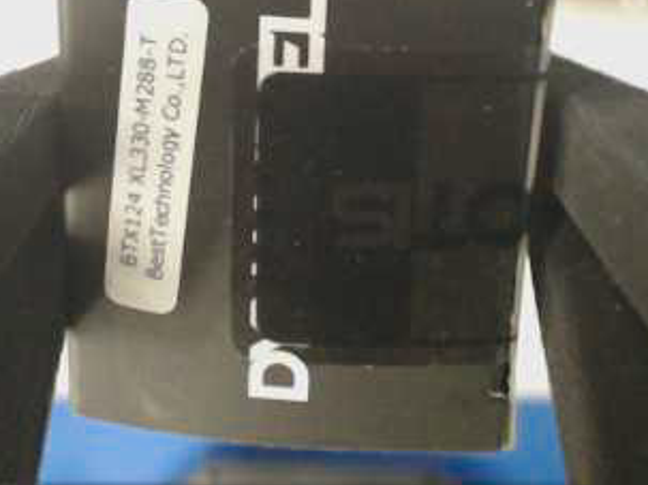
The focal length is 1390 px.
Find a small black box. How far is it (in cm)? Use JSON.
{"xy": [306, 18], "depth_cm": 12.7}
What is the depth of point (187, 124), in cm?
13.2
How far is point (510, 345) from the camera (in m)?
0.136
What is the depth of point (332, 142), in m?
0.130
